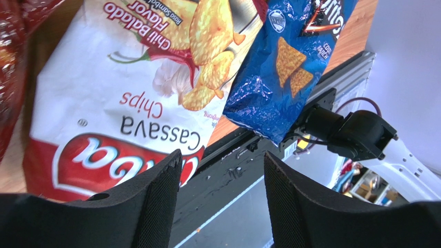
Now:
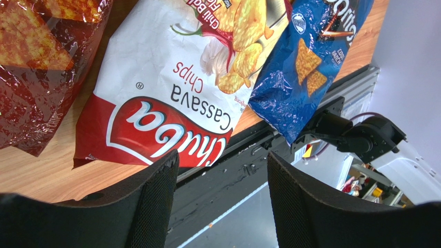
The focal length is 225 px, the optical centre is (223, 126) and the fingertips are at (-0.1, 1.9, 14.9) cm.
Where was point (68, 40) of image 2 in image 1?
out of view
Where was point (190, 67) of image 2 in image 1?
[141, 94]
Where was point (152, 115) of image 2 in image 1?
[103, 151]
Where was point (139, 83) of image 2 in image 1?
[81, 120]
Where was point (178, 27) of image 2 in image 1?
[118, 55]
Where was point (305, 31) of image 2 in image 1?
[285, 28]
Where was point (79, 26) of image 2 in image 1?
out of view
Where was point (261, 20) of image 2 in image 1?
[227, 27]
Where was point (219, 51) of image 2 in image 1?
[177, 71]
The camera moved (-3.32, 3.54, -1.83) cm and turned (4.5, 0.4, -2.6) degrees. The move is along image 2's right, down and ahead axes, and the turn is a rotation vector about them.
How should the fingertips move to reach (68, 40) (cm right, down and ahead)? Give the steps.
Same point in image 1: out of view, so can't triangulate
Estimated depth ≈ 13.2 cm
Right of the camera = (x - centre x) · depth / focal length = (68 - 223) · 13.2 / 225 = -9.1 cm
Down from the camera = (y - centre y) · depth / focal length = (40 - 126) · 13.2 / 225 = -5.0 cm
Offset = (right, down, depth) - fingertips = (-9.1, -5.0, 13.2) - (-0.1, 1.9, 14.9) = (-9.0, -6.9, -1.7) cm
Between the fingers? no
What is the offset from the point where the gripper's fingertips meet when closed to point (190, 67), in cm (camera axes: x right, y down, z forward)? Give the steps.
Same point in image 1: (141, 94)
Lens distortion: small
With the camera's turn undone = (141, 94) rotated by (-4.5, -0.4, 2.6) degrees = (141, 108)
Shift in x = 141 - 190 = -49 px
Pixels from centre = 141 - 223 = -82 px
Depth = (focal length · move right - pixels from centre · move ahead) / shift = (225 · (-3.32) - (-82) · (-1.83)) / (-49) = (-747 - 150.06) / (-49) = -897.06 / (-49) = 18.3 cm
Right of the camera = (x - centre x) · depth / focal length = (190 - 223) · 18.3 / 225 = -2.7 cm
Down from the camera = (y - centre y) · depth / focal length = (67 - 126) · 18.3 / 225 = -4.8 cm
Offset = (right, down, depth) - fingertips = (-2.7, -4.8, 18.3) - (-0.1, 1.9, 14.9) = (-2.6, -6.7, 3.4) cm
Between the fingers? no
